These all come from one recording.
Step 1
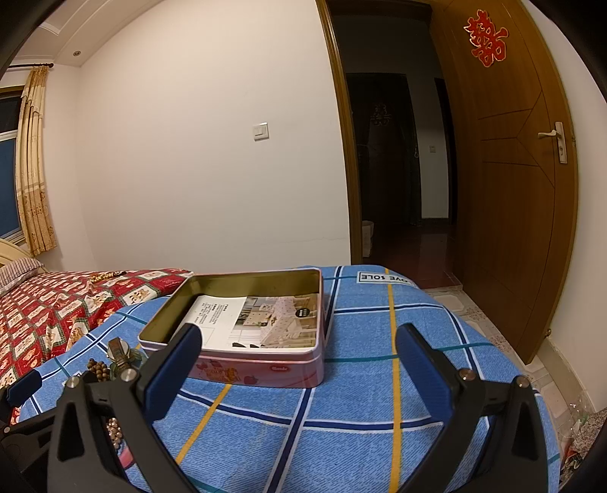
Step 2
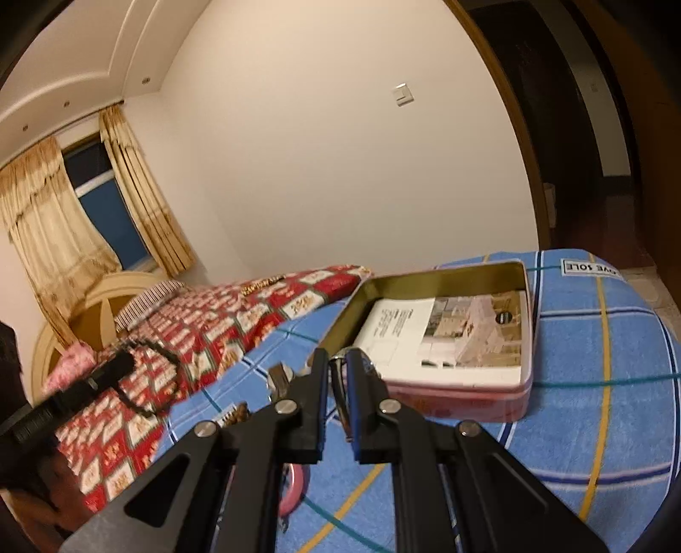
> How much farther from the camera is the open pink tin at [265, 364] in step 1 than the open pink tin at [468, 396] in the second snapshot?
1.3 in
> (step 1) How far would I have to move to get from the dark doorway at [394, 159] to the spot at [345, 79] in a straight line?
67.5 in
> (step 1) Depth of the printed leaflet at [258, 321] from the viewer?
11.1 in
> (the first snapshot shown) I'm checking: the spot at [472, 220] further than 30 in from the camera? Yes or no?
yes
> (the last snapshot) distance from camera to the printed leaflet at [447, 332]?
9.6 in
